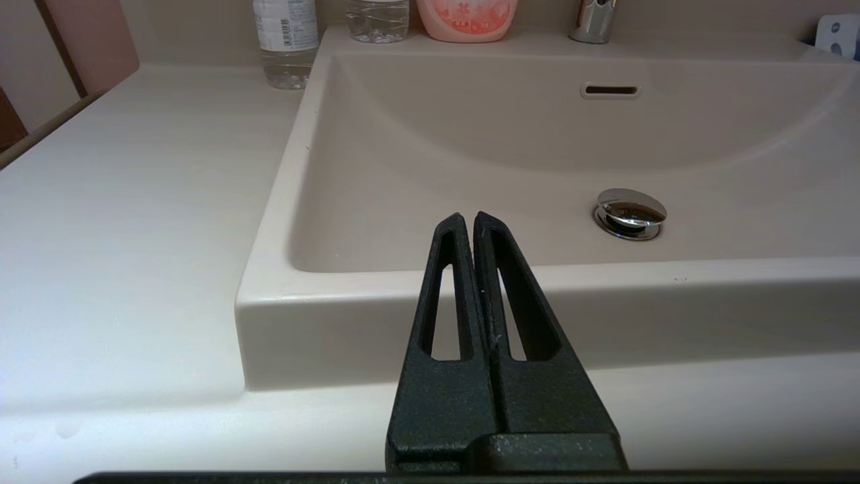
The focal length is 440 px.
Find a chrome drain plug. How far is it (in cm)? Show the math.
Position in the image: (628, 210)
Edge pixels: (597, 204), (660, 225)
Apparent span = √((660 − 597)² + (225 − 204)²) = 66 px
True span ≈ 5.9 cm
Distance from the camera = focal length × true span ÷ apparent span = 440 × 5.9 ÷ 66 = 39.3 cm
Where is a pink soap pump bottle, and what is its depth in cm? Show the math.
Position in the image: (461, 21)
Edge pixels: (422, 21), (510, 21)
Apparent span = 510 − 422 = 88 px
True span ≈ 9.3 cm
Distance from the camera = focal length × true span ÷ apparent span = 440 × 9.3 ÷ 88 = 46.5 cm
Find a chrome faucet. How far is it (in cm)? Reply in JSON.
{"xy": [592, 22], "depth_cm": 47.6}
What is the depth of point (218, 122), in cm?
40.0
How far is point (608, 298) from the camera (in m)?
0.179
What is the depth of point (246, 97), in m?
0.443
